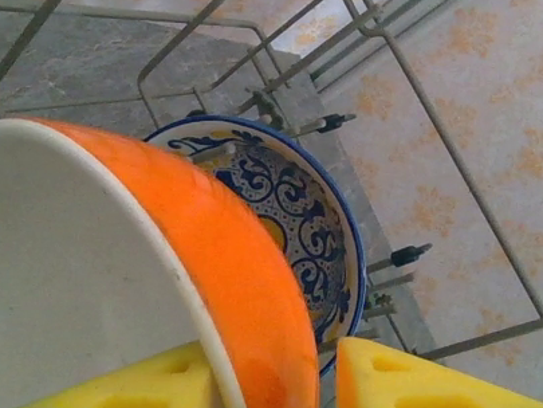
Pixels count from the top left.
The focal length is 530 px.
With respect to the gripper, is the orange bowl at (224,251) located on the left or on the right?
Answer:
Left
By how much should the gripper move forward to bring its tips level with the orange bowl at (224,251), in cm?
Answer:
0.5 cm
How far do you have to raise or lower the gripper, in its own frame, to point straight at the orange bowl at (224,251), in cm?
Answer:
2.0 cm up
